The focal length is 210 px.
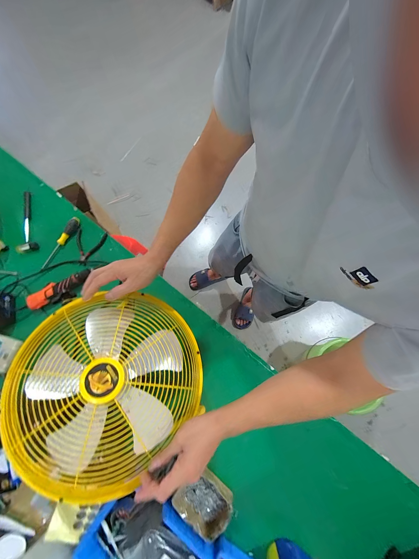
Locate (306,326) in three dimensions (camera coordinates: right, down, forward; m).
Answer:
(0.616, 0.301, 1.361)

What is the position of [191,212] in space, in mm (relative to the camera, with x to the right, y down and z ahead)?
(-39, -140, 449)

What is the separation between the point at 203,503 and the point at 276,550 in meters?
0.211

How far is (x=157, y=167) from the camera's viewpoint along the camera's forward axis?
172.1 centimetres

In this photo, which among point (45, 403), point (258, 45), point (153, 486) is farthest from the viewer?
point (45, 403)

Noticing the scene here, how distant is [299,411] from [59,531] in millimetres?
605

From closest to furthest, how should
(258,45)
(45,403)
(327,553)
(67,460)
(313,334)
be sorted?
1. (258,45)
2. (67,460)
3. (45,403)
4. (327,553)
5. (313,334)

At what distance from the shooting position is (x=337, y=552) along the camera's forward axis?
542 mm

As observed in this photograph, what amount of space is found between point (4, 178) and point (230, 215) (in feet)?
3.999

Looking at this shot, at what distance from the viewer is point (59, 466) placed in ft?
1.193

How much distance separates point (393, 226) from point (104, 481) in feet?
1.909

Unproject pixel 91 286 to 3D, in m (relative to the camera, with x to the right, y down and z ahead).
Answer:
(-0.242, 0.014, 0.440)

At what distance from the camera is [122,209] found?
5.286 ft

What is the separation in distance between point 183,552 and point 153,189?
1843mm

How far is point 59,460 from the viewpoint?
14.42 inches

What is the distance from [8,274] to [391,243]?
3.507ft

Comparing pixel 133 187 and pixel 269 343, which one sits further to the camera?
pixel 133 187

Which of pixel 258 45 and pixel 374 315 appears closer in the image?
pixel 258 45

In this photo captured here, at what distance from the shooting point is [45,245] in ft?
2.672

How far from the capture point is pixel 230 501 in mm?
557

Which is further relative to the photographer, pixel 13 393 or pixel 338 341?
pixel 338 341

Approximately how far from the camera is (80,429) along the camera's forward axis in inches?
15.23

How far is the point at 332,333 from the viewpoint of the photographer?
1.327 m
